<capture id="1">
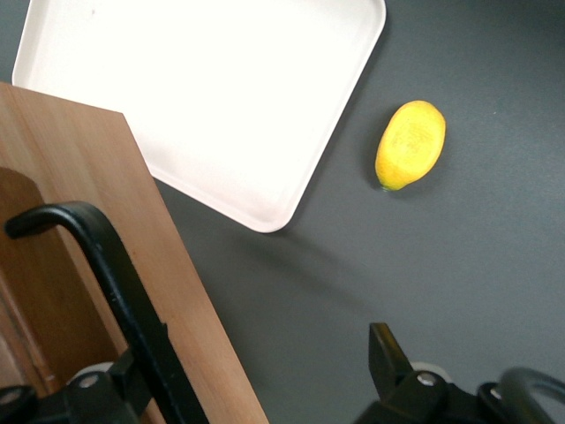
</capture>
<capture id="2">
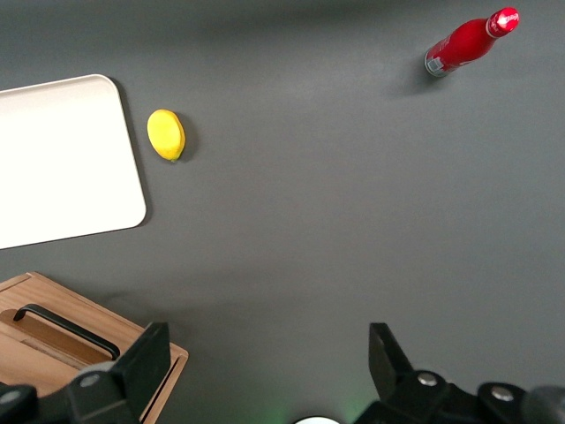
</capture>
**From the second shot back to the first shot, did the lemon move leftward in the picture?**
no

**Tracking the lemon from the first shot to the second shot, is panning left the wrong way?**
no

